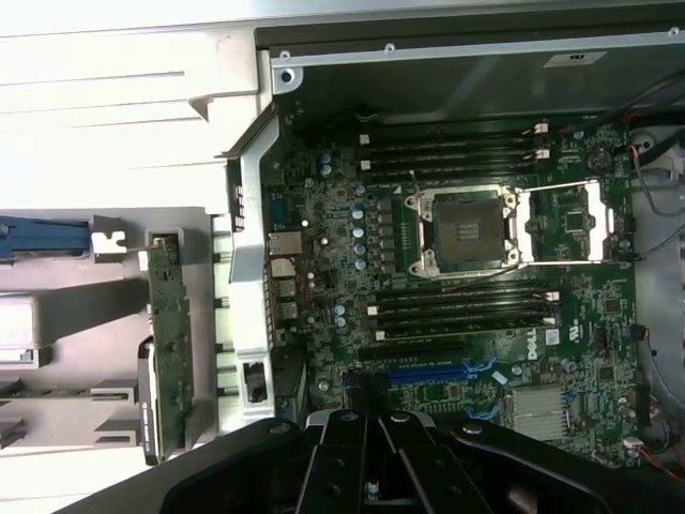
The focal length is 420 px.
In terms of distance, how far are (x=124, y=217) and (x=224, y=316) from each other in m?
0.120

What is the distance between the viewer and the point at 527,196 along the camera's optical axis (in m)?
0.339

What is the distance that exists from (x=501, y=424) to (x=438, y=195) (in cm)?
20.3

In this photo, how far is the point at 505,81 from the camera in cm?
27.0

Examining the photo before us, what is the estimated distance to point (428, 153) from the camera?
1.133ft

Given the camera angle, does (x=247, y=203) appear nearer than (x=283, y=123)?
Yes

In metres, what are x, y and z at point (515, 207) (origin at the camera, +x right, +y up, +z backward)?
(0.143, 0.045, -0.345)

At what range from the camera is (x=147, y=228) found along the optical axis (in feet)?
1.186

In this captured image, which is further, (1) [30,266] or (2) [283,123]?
(1) [30,266]

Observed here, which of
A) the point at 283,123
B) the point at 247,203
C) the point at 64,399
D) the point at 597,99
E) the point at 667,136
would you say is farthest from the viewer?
the point at 667,136

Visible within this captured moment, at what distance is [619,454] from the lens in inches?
14.26

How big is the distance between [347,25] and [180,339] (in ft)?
0.824

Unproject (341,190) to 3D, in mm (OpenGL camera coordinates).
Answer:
(1, 59, -348)

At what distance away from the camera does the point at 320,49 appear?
0.197m

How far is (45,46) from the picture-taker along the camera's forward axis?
1.178 feet

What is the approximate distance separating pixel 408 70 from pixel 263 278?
0.134 m

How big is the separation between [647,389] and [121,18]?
0.554 metres

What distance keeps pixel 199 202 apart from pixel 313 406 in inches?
7.88

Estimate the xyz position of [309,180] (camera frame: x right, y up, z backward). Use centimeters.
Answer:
(-2.6, 6.7, -34.6)

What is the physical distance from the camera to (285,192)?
346mm

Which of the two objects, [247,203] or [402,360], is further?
[402,360]

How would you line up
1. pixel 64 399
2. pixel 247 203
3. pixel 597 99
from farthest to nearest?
pixel 64 399 → pixel 597 99 → pixel 247 203

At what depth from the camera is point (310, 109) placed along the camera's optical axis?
291 mm
